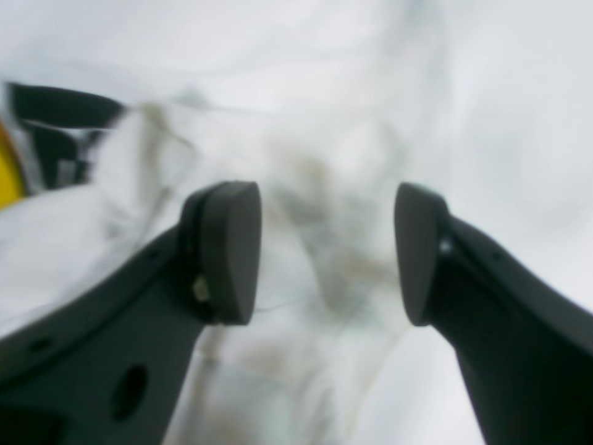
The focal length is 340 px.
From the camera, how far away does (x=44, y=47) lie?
211 millimetres

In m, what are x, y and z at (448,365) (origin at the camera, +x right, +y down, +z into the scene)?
(0.087, 0.082, 0.187)

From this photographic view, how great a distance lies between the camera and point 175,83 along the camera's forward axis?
197 mm

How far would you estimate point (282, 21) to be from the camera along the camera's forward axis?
0.189 meters

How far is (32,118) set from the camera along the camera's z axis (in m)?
0.203

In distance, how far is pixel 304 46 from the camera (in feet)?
0.611

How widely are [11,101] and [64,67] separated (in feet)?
0.115

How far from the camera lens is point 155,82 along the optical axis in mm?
199

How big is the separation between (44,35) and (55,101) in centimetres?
4.5

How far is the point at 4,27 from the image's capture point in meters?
0.213

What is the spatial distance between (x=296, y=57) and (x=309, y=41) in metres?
0.012

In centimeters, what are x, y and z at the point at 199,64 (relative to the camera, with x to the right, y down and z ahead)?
(-5.3, -8.9, 19.5)

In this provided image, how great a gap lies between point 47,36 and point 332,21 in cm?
16.8

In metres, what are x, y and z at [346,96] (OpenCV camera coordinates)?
(0.027, -0.067, 0.178)

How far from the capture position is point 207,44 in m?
0.195

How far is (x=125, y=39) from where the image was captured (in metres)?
0.203
